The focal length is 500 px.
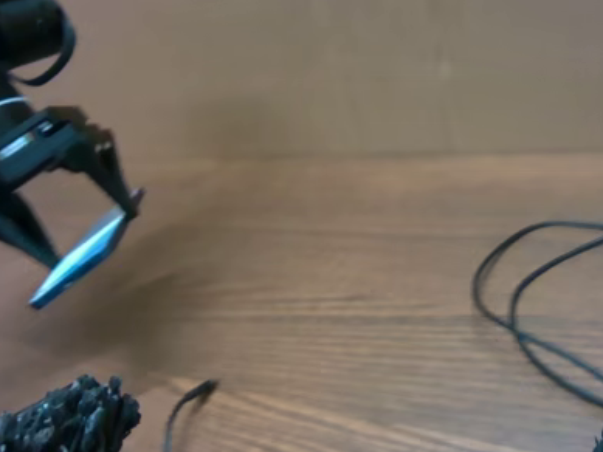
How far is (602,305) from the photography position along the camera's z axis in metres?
0.384

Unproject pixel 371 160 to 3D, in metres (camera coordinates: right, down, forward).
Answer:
(0.097, -0.090, 0.677)

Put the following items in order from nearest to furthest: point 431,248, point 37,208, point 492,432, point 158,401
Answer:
point 492,432
point 158,401
point 431,248
point 37,208

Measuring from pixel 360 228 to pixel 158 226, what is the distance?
288mm

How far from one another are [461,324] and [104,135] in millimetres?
338

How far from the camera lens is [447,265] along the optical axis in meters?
0.475

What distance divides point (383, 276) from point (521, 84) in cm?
27.3

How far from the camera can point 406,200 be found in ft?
1.897

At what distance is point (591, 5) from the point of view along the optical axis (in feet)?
1.515

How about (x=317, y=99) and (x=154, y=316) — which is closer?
(x=154, y=316)

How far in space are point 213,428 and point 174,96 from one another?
52.8 cm

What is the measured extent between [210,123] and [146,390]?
17.18 inches

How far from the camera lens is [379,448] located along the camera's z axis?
1.162ft

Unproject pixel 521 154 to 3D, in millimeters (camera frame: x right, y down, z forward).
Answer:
(269, -88, 583)

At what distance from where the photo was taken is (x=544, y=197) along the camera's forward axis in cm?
50.9

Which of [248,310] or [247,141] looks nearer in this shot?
[248,310]

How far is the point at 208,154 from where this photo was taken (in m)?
0.828

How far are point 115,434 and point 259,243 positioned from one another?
50.0 centimetres

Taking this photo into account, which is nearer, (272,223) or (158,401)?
(158,401)

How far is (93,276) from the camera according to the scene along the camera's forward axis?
64.9cm

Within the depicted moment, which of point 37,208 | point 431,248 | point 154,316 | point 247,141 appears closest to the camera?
point 431,248

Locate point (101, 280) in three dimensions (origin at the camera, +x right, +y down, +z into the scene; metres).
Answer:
(-0.236, 0.066, 0.637)

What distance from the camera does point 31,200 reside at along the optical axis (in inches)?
35.35
